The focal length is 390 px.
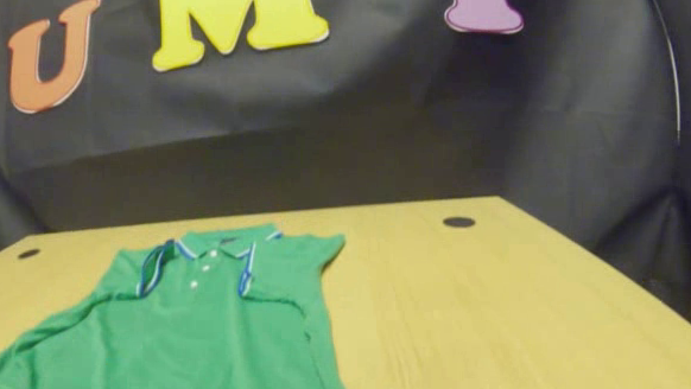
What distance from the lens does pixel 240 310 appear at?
299mm

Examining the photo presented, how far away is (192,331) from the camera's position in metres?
0.28

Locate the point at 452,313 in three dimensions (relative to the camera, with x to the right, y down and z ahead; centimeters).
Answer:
(8.9, 10.4, 29.2)

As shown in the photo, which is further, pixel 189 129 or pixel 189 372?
pixel 189 129

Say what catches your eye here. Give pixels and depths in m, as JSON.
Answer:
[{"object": "shirt", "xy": [158, 365], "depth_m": 0.227}]

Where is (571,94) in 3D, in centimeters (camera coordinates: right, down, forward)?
(44.5, -24.7, 66.0)

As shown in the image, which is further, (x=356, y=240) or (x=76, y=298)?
(x=356, y=240)

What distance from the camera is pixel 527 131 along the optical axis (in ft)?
2.23

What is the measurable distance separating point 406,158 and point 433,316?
440mm

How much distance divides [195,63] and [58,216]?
0.45 m

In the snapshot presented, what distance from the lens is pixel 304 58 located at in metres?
0.65

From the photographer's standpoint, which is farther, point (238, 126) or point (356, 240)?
point (238, 126)

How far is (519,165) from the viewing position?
69.2 centimetres

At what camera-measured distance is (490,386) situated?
0.20m

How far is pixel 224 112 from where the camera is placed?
65.9cm

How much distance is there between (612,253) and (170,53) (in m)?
0.99

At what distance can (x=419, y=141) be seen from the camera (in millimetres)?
685

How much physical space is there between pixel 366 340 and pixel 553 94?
2.172 ft
